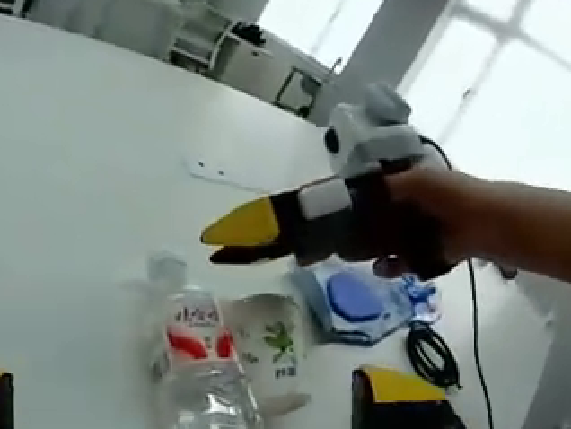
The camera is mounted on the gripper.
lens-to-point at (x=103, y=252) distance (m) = 0.303
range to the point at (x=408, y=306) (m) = 0.548
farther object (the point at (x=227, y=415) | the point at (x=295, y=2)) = point at (x=295, y=2)
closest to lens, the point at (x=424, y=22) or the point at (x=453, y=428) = point at (x=453, y=428)
